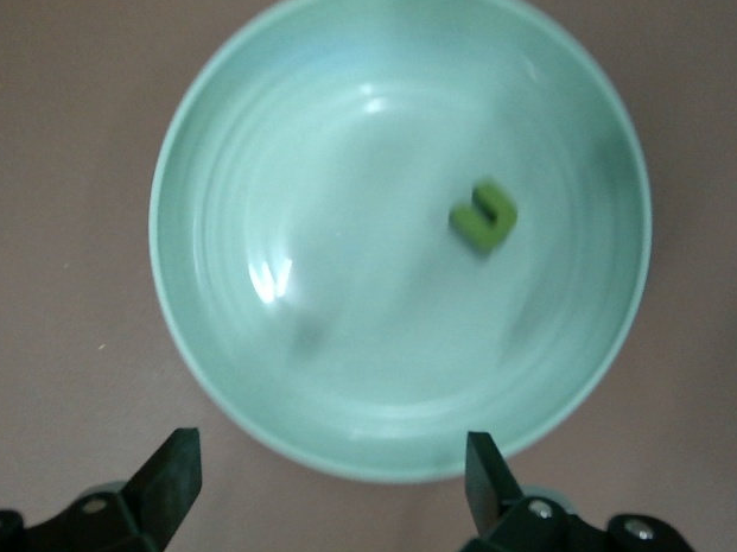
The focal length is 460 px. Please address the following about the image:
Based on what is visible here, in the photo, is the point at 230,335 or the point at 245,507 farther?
the point at 245,507

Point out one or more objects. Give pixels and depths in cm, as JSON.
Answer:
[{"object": "green plate", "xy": [283, 166], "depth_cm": 19.4}]

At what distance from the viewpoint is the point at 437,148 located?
7.71 inches

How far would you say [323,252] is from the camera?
200 millimetres

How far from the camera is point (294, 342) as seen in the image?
201 mm

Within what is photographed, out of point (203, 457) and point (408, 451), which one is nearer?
point (408, 451)

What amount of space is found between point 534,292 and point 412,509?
0.390ft

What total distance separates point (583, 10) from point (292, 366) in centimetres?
20.0

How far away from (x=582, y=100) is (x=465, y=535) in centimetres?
20.5

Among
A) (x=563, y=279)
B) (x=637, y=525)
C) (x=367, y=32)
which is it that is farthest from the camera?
(x=563, y=279)

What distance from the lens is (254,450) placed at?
8.53 inches

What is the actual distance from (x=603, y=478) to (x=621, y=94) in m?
0.180

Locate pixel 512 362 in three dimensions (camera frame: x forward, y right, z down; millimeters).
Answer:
(205, 64, 39)

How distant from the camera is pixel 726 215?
208 millimetres

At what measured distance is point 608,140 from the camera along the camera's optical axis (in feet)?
0.601

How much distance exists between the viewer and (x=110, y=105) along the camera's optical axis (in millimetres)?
200

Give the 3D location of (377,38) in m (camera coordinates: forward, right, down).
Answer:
(0.183, 0.004, -0.095)

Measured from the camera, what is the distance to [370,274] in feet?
0.661
